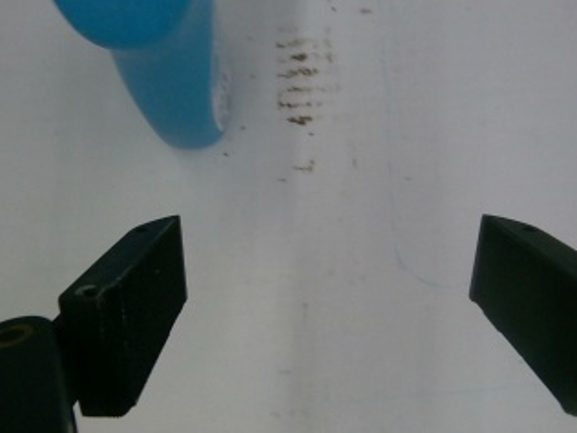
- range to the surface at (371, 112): 11.0 inches
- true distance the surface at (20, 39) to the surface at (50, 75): 1.2 inches
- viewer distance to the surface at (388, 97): 11.1 inches
